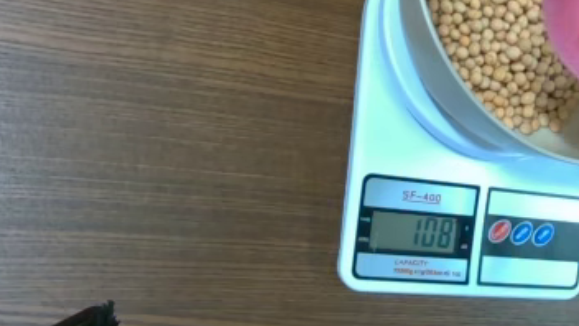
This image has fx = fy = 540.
Question: How far does the grey display located at (x=416, y=232) lie from the point of view of this shot? (Unit: millimetres)
Answer: 282

Question: Depth to the spot at (x=362, y=101), please. (Unit: millimetres)
Answer: 280

Question: Estimate the real-world distance between the spot at (x=227, y=25) and the grey display located at (x=416, y=232). (Unit: millimetres)
Answer: 151

Question: Compute the depth of the spot at (x=484, y=119) in camera coordinates. (Unit: millimetres)
Answer: 205

Question: What distance is the spot at (x=448, y=40) from the camera at? (Unit: millimetres)
Answer: 255

